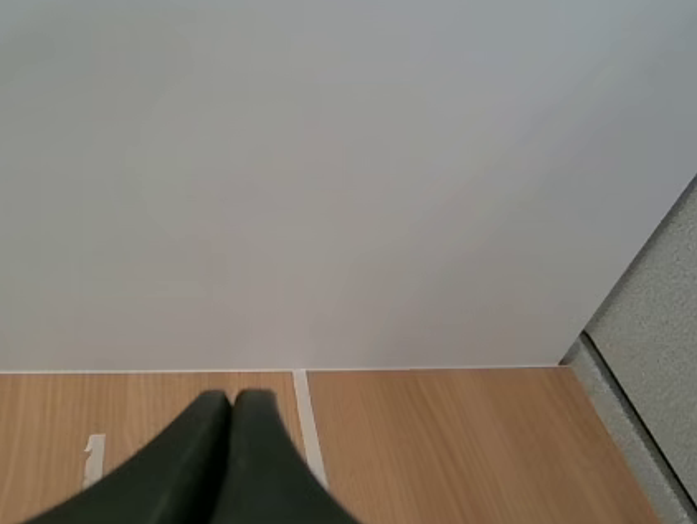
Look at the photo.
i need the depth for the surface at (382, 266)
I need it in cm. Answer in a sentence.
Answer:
The z-distance from the camera to the surface at (382, 266) is 48.5 cm.
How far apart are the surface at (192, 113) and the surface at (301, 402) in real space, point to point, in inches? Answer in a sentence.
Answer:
The vector from the surface at (192, 113) to the surface at (301, 402) has a length of 10.7 in.
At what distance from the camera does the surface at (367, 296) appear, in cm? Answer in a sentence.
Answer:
The distance between the lens and the surface at (367, 296) is 50.6 cm.
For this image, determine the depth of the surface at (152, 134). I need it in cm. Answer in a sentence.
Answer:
From where the picture was taken, the surface at (152, 134) is about 36.5 cm away.
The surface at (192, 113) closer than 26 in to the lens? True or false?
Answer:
True
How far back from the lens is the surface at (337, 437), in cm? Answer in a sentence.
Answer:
Looking through the camera, the surface at (337, 437) is about 51.8 cm away.
